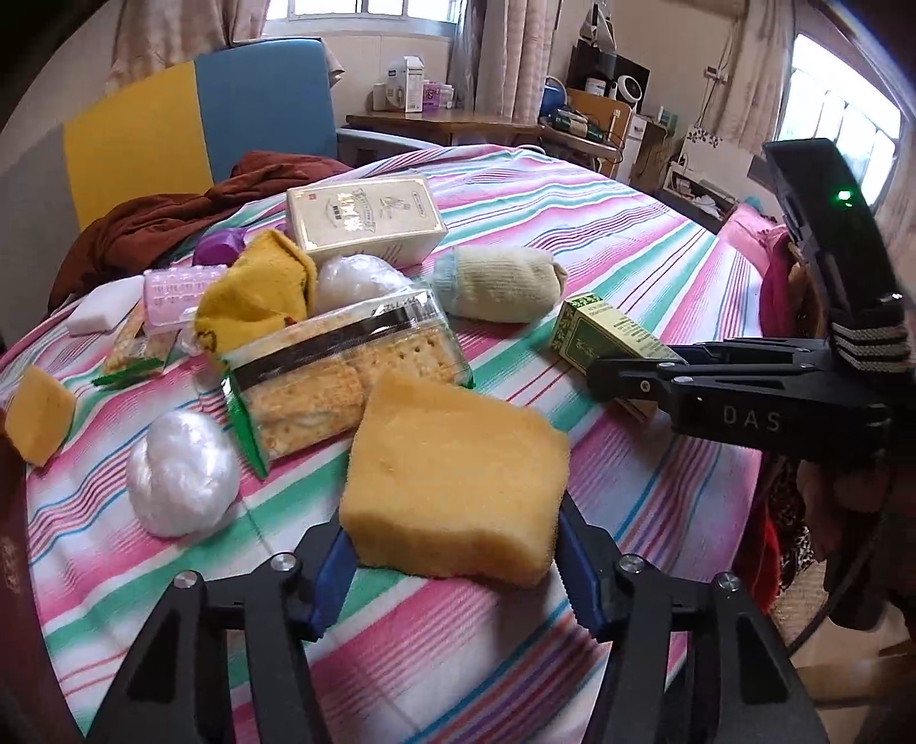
- How wide does the hand have to open to take the yellow sponge at column 456, row 476?
- 2.6in
